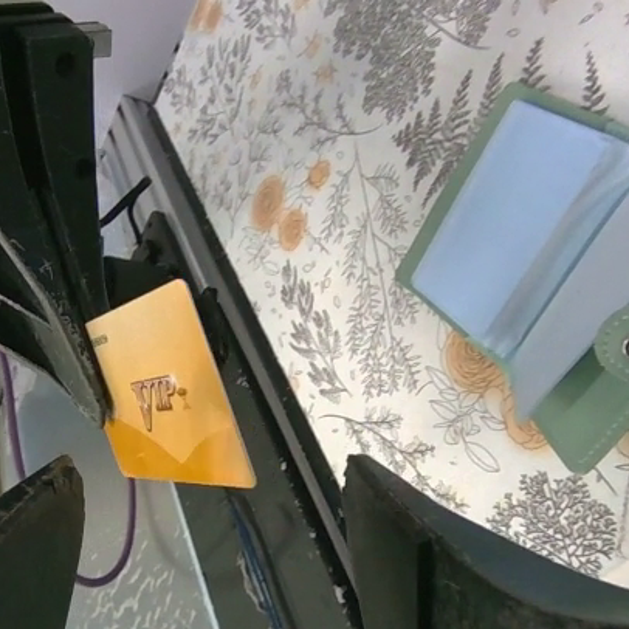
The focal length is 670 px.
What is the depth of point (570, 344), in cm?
22.5
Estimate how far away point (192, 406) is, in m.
0.178
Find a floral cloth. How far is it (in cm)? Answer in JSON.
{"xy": [327, 93], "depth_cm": 42.4}
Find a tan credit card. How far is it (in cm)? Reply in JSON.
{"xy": [171, 429], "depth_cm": 18.9}
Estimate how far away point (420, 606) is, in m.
0.090
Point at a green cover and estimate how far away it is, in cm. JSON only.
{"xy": [600, 395], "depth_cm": 21.6}
